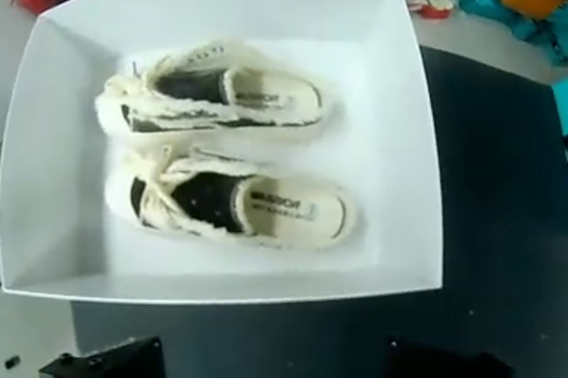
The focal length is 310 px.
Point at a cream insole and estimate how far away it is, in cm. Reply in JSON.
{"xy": [299, 212], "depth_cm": 31.3}
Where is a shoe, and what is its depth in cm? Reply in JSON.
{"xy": [178, 190], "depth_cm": 27.6}
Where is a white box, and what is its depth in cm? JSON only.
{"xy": [334, 21], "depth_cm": 29.1}
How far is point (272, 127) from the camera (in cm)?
31.1
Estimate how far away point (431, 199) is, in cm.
21.4
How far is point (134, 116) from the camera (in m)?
0.284
